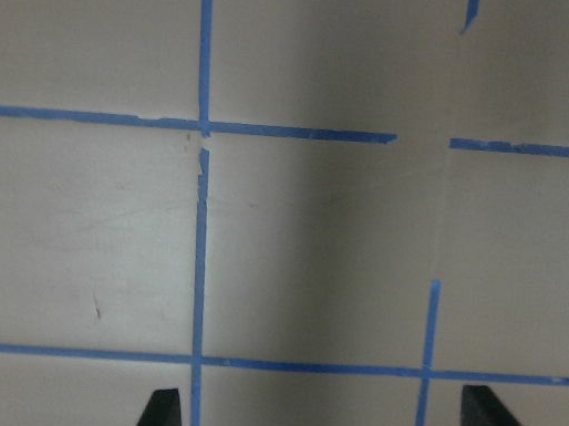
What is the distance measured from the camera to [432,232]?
0.516 metres

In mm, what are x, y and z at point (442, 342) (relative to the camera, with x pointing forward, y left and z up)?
(537, -165, -135)

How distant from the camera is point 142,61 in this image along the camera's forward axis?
0.481 m

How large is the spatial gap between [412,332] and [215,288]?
0.687ft

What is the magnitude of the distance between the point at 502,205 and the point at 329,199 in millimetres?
172

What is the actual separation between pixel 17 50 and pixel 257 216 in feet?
0.896

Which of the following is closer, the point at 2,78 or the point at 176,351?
the point at 2,78

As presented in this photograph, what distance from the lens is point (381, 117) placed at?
0.495 meters

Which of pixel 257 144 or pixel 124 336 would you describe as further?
pixel 124 336

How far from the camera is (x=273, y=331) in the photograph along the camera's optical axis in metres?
0.532

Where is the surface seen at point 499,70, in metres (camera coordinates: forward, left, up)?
(0.489, -0.203, 0.135)

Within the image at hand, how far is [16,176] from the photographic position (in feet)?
1.636

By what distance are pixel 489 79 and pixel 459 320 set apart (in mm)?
242

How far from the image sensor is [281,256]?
0.518 meters

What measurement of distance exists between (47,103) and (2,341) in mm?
251

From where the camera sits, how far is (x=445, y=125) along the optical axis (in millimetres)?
497

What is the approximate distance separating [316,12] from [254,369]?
0.360 m

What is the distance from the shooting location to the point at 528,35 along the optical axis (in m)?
0.484

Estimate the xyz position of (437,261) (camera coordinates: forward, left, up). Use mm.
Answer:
(521, -155, -49)

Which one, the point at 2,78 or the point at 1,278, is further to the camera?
the point at 1,278

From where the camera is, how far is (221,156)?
499 mm
